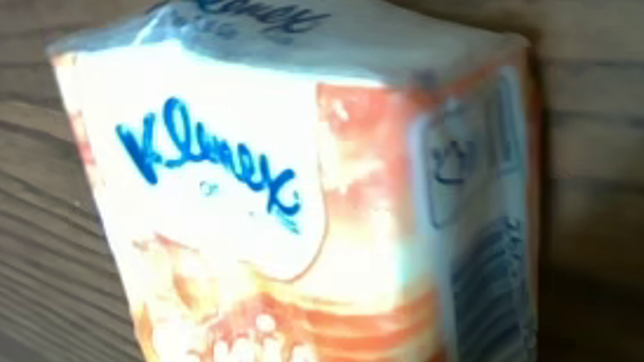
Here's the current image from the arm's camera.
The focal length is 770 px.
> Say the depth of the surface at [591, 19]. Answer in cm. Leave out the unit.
7.8
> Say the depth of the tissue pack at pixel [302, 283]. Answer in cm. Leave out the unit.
8.2
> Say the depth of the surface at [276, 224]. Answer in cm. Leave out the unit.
8.2
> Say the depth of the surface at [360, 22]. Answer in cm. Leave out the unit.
8.5
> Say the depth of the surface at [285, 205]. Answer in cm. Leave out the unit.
7.9
